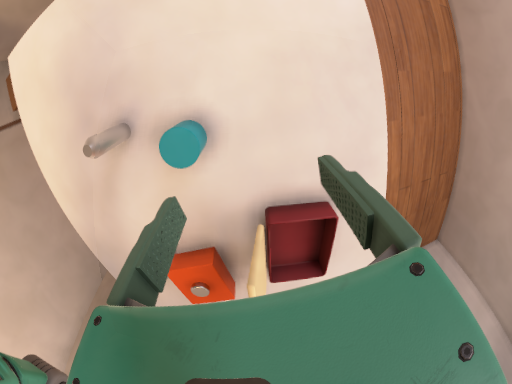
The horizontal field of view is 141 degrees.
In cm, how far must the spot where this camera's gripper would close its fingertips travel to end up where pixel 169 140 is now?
15.4

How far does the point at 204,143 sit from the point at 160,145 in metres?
0.063

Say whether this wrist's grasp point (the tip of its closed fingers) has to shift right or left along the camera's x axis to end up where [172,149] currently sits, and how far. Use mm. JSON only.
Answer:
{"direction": "left", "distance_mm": 101}

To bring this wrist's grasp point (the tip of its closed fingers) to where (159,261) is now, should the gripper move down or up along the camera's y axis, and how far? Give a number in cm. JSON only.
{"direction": "down", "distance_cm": 4.0}

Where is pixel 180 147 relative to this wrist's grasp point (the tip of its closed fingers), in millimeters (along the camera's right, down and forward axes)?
(-89, -55, 100)

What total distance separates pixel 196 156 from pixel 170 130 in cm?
4.8

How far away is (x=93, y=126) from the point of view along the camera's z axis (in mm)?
267

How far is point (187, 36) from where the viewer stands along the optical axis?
22.1 cm

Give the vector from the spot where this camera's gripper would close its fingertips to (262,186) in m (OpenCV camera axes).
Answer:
(0.017, -0.008, 0.196)

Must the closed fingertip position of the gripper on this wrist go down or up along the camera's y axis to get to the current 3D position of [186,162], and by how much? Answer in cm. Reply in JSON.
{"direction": "up", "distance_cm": 3.7}

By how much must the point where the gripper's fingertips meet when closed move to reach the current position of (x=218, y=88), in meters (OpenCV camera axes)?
(-0.047, -0.144, 0.117)

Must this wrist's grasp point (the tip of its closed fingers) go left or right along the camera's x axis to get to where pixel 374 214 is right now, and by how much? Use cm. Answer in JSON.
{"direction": "right", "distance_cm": 5.5}

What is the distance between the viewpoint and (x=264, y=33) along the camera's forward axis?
0.745ft

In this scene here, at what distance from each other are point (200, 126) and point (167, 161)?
7.0cm

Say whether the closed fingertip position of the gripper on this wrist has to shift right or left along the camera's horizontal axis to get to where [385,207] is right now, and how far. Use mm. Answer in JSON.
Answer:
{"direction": "right", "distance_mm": 60}

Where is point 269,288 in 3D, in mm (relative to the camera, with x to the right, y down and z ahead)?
(34, 243, 483)

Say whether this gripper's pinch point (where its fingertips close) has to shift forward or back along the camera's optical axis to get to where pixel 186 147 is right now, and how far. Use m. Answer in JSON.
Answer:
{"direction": "forward", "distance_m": 0.101}

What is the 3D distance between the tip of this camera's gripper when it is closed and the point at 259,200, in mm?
210

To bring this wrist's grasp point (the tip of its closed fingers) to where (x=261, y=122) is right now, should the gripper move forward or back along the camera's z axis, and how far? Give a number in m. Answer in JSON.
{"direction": "forward", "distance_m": 0.145}

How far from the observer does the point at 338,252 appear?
0.435 m
